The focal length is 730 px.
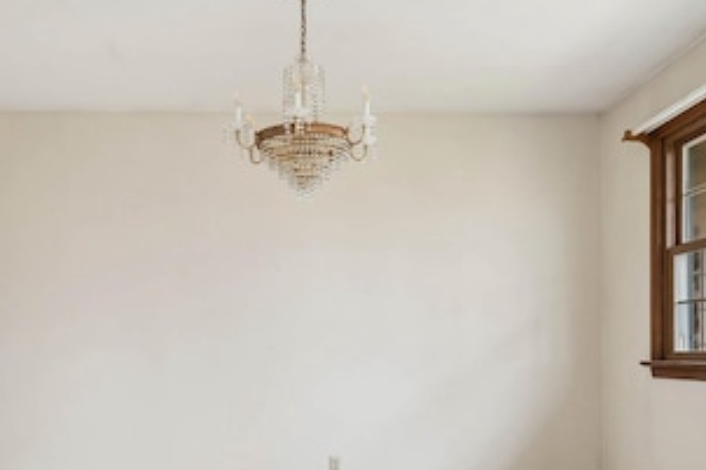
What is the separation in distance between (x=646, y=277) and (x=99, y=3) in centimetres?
311

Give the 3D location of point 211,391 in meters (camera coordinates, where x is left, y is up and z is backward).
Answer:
(0.88, -0.98, -4.41)

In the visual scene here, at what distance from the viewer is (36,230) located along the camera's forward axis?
4.47m

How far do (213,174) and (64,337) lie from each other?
54.2 inches

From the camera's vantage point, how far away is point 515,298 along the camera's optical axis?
15.2ft

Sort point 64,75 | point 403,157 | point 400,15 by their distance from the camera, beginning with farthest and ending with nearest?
point 403,157
point 64,75
point 400,15

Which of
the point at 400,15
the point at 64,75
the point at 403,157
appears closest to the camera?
the point at 400,15

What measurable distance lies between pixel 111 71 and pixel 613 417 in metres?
3.50

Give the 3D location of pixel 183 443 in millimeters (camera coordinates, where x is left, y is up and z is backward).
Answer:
(1055, -1293, -4345)

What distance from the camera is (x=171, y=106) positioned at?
4511mm

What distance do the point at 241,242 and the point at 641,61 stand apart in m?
2.41

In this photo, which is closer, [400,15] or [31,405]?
[400,15]

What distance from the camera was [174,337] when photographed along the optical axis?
4.44 metres

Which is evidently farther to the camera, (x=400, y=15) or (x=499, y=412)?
(x=499, y=412)

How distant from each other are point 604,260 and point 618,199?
1.27ft

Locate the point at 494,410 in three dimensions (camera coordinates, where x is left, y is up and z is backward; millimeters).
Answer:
(-878, -1104, -4497)

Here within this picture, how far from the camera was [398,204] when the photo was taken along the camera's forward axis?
4.66 meters

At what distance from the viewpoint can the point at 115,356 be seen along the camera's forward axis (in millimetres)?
4396

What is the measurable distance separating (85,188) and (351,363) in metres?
1.98

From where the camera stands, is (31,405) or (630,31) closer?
(630,31)

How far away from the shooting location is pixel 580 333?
15.2ft

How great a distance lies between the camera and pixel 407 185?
15.4ft

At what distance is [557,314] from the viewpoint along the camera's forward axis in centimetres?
464
